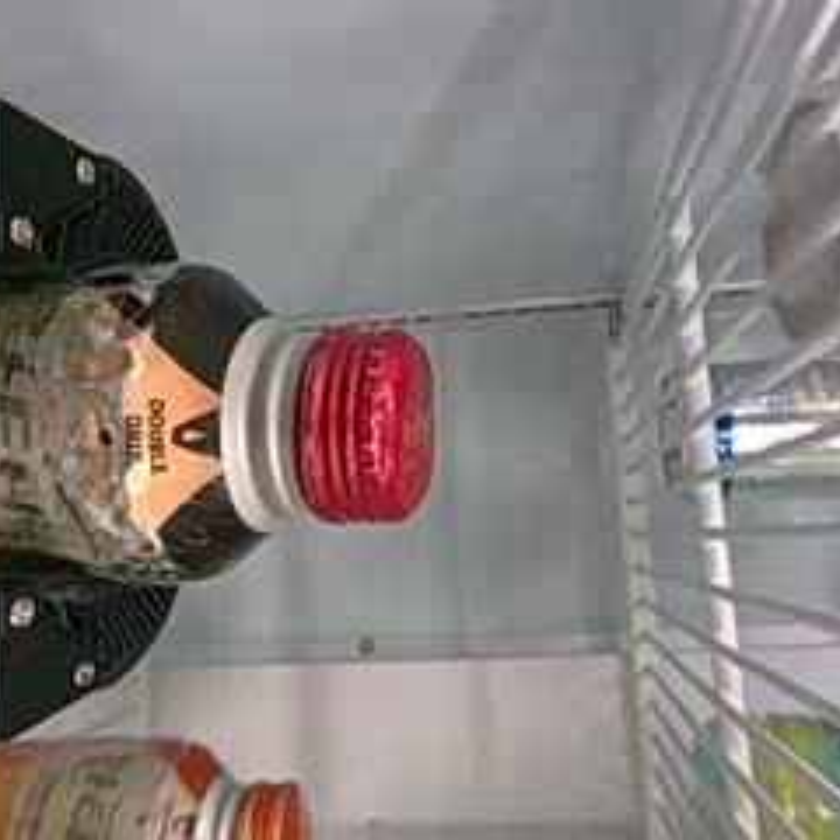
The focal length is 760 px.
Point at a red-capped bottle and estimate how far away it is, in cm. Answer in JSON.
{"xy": [99, 421], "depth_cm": 12.9}
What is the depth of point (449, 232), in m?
0.322
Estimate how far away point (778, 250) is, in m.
0.160
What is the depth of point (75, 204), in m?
0.142
